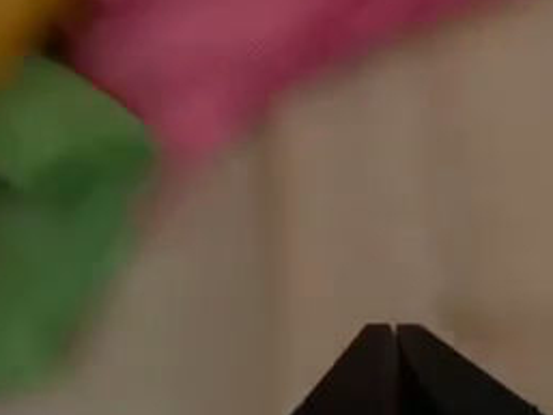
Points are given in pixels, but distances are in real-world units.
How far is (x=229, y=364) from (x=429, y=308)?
0.063 metres

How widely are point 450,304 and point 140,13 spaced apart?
152 millimetres

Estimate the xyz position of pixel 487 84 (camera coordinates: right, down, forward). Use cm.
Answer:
(6.7, -3.9, 21.7)

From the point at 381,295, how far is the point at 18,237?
0.125m

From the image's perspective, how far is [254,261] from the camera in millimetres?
223

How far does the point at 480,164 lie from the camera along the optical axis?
0.675 ft

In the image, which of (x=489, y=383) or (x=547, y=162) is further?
(x=547, y=162)

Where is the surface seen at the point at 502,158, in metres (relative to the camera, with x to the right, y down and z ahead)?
(0.068, -0.015, 0.204)

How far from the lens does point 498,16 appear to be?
0.226 meters

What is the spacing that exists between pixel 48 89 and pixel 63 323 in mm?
80

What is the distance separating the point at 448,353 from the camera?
0.090m

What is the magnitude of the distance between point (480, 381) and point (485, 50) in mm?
165

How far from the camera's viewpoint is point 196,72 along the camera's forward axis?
9.67 inches

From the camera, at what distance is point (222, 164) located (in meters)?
0.245

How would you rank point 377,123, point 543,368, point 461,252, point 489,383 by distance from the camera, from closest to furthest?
point 489,383 → point 543,368 → point 461,252 → point 377,123

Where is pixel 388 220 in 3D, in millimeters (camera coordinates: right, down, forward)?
(34, 4, 210)

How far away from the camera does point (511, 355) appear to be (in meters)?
0.178

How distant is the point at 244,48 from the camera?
0.243 metres

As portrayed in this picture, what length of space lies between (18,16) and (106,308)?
10.2 cm

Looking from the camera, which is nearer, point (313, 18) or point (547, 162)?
point (547, 162)

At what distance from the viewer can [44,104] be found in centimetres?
24.1

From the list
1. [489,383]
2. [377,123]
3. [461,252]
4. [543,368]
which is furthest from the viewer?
[377,123]

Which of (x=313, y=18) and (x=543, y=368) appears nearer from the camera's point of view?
(x=543, y=368)
